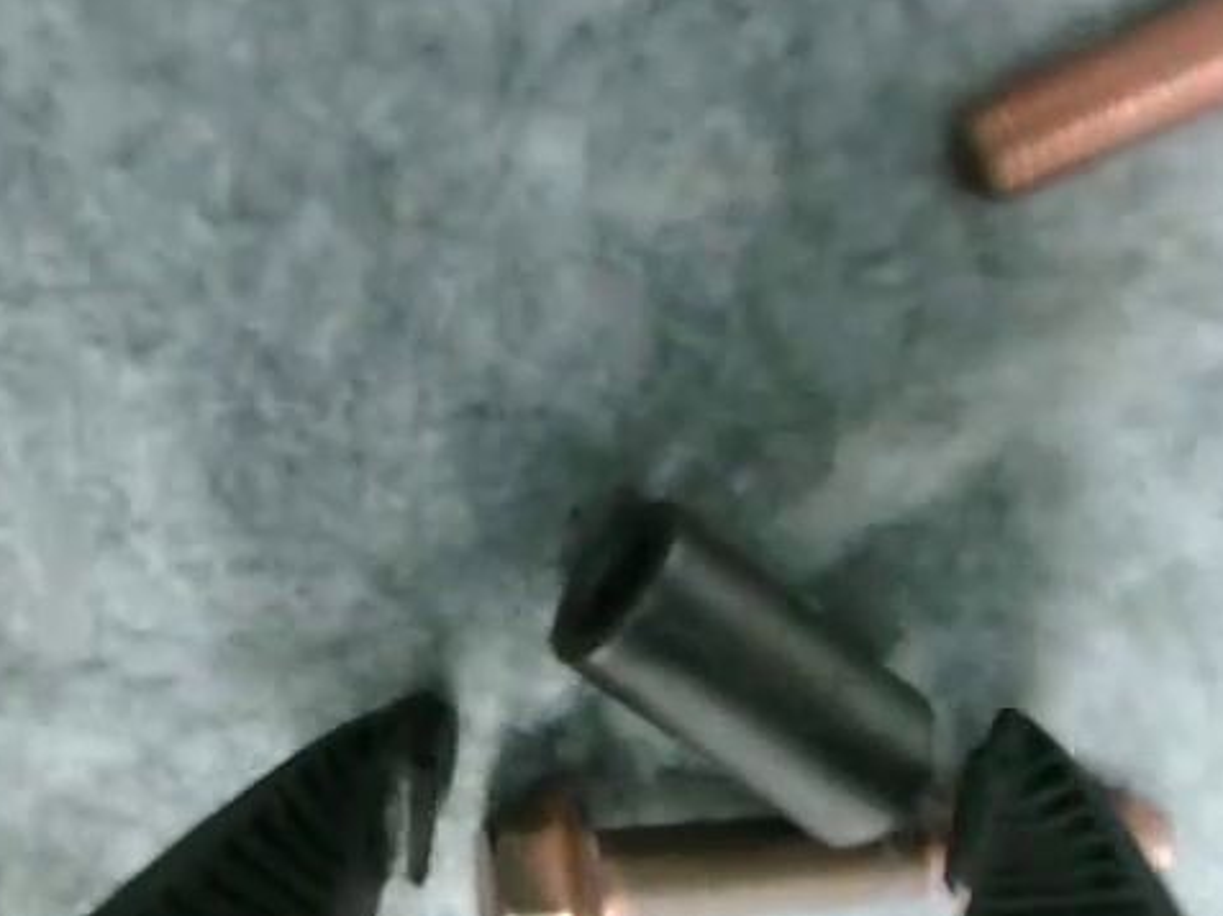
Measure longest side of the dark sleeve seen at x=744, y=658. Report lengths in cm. 3.8 centimetres.
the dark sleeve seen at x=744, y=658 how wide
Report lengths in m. 0.016 metres.
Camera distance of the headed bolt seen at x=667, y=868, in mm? 109 millimetres.
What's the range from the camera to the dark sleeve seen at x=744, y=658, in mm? 97 millimetres.
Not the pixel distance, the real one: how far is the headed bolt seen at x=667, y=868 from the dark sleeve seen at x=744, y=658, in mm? 25 millimetres.
